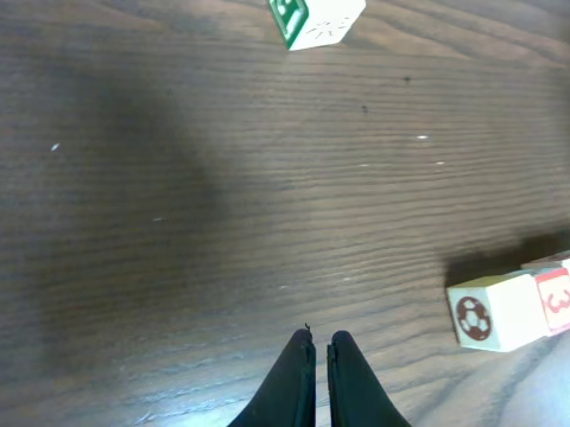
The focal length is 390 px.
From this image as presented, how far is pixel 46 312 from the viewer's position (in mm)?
139

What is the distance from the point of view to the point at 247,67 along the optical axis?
0.183m

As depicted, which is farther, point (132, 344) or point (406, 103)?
point (406, 103)

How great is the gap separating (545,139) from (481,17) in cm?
9.5

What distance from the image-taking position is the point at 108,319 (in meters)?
0.144

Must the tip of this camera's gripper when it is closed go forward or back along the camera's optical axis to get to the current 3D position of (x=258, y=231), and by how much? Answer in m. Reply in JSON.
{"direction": "forward", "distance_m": 0.074}

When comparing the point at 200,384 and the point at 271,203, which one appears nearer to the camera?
the point at 200,384

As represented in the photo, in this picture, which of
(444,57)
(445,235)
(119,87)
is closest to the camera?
(119,87)

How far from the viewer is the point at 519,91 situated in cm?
24.8

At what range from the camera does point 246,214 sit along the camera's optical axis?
0.554 feet

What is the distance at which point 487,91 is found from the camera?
0.237 metres

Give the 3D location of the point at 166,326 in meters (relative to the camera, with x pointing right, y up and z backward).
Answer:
(-0.044, -0.043, -0.150)

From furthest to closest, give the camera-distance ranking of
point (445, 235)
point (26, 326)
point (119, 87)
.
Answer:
1. point (445, 235)
2. point (119, 87)
3. point (26, 326)

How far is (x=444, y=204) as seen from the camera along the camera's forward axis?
0.206 m

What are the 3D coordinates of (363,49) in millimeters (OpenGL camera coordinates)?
(44, 91, -209)

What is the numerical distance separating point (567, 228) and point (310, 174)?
0.186 metres

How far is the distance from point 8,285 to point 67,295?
0.017 metres

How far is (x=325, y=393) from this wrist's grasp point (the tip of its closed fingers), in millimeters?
82

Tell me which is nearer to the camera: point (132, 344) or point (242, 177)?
point (132, 344)

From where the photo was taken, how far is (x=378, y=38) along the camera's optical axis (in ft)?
0.702

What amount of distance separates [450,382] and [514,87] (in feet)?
0.644

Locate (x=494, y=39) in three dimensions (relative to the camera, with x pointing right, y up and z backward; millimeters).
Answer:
(144, 120, -250)

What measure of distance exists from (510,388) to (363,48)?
20.3 cm

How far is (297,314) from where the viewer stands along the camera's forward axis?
167 millimetres

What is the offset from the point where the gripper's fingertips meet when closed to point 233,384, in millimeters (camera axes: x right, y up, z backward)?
(-28, -33, -58)

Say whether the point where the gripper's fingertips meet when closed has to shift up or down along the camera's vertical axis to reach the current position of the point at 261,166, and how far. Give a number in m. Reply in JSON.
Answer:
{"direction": "up", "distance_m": 0.055}

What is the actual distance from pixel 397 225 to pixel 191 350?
11.2 centimetres
